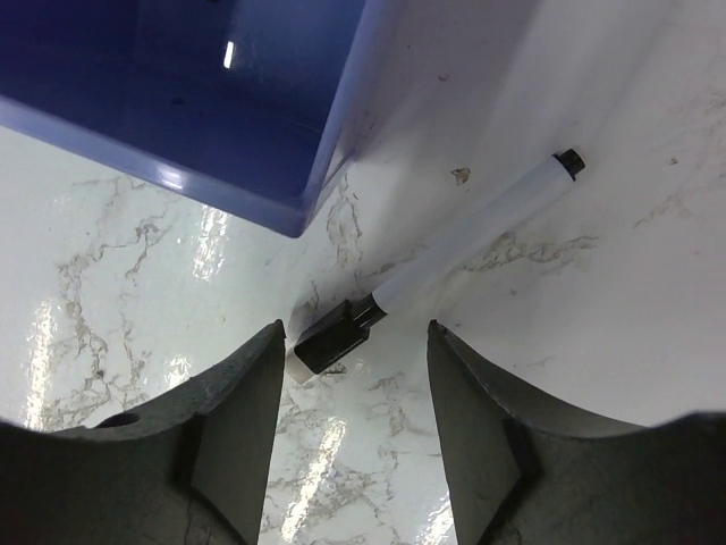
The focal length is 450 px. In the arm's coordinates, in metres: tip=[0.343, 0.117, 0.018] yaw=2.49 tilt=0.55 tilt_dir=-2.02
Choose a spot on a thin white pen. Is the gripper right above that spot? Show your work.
Thin white pen: at (454, 256)
Spot straight below the gripper: (355, 335)
Gap right in the picture ≈ 0.031 m
Gap up in the picture ≈ 0.027 m
Picture right, in the arm's axes = (cos(yaw), sin(yaw)) = (cos(2.49), sin(2.49)) = (-0.795, 0.606)
Picture up, in the arm's axes = (-sin(yaw), cos(yaw)) = (-0.606, -0.795)
Move = gap right · picture right + gap up · picture up = 0.031 · (-0.795, 0.606) + 0.027 · (-0.606, -0.795) = (-0.041, -0.003) m
Goal = tip + move = (0.343, 0.117) + (-0.041, -0.003) = (0.302, 0.114) m
Distance to move = √((-0.041)² + (-0.003)²) = 0.041 m
Lined up (within 0.02 m)? 0.041 ≥ 0.02, so no
